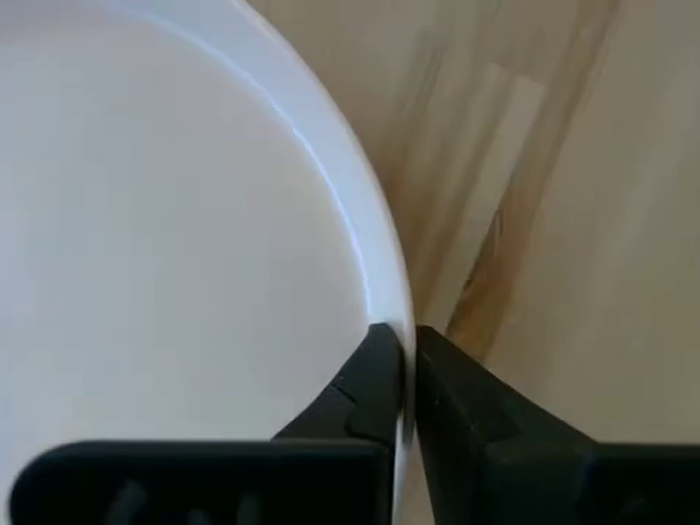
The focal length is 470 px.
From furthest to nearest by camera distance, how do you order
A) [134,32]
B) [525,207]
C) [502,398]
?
[525,207]
[134,32]
[502,398]

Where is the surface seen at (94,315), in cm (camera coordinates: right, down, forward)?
(-6.9, 1.4, 12.9)

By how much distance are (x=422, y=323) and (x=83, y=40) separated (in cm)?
11.5

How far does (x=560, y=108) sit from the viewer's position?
5.35 inches

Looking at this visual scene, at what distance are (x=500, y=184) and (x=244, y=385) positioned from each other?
0.092m

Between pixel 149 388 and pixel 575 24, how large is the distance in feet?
0.520

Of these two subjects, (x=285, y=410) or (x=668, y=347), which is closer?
(x=285, y=410)

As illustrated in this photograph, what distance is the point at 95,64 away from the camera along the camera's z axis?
118 mm

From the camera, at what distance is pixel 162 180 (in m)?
0.123

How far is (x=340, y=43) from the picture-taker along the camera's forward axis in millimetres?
128

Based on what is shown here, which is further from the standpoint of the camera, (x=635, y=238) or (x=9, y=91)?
(x=635, y=238)

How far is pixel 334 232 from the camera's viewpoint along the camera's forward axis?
120 mm

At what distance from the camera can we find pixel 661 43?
13.6 centimetres

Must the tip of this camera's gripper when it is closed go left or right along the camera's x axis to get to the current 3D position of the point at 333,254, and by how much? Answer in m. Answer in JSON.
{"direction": "left", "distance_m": 0.018}

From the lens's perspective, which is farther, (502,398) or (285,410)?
(285,410)

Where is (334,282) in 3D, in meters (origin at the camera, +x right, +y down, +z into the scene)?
(-0.004, 0.005, 0.121)

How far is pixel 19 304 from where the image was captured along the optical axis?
0.418 feet

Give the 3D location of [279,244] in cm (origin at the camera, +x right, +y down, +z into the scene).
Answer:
(-1.8, -0.5, 12.2)

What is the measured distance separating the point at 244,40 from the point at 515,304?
0.104m

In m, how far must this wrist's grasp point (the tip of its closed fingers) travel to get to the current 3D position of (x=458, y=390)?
0.036

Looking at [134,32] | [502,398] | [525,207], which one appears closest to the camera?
[502,398]

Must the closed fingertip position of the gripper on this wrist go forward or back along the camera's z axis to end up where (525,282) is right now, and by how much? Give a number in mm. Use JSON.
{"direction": "forward", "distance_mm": 32}

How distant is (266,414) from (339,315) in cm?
3.5

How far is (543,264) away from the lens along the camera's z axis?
141mm

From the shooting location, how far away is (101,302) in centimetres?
12.9

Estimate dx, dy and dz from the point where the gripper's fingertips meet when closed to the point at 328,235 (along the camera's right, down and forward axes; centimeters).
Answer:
(-1.9, -2.7, 1.1)
